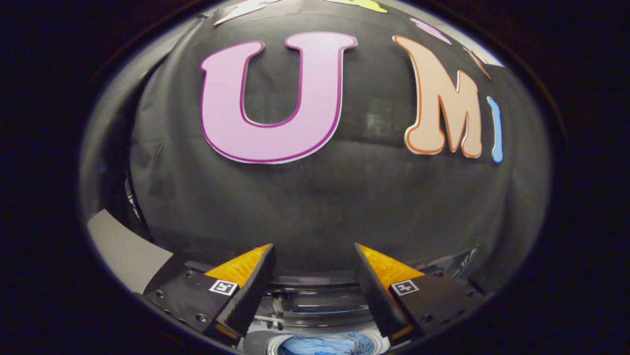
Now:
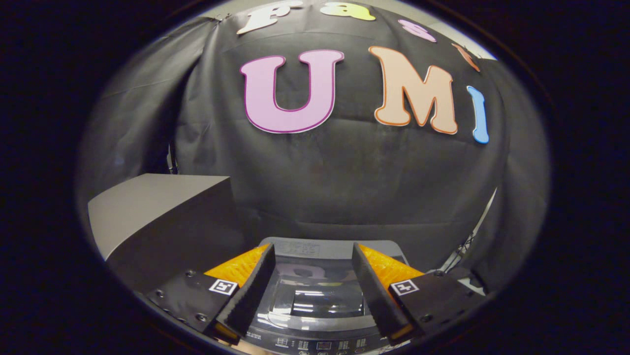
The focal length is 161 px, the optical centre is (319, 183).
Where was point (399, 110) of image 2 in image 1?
[434, 131]
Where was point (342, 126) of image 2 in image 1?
[351, 154]
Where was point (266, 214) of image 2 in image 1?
hidden
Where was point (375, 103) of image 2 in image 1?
[403, 118]
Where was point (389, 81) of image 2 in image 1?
[423, 86]
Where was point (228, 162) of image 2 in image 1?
[189, 195]
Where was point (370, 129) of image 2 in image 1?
[392, 159]
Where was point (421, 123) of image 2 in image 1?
[454, 148]
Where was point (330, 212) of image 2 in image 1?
[327, 262]
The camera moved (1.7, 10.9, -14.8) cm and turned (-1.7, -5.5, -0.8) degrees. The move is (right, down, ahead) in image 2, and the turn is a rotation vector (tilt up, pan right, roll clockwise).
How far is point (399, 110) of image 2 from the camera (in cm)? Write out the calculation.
Match in image 1: (434, 131)
Lens distortion: too large to triangulate
Estimated depth ≈ 34.4 cm
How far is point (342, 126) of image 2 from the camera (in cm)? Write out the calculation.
Match in image 1: (351, 154)
Lens distortion: too large to triangulate
Estimated depth ≈ 39.9 cm
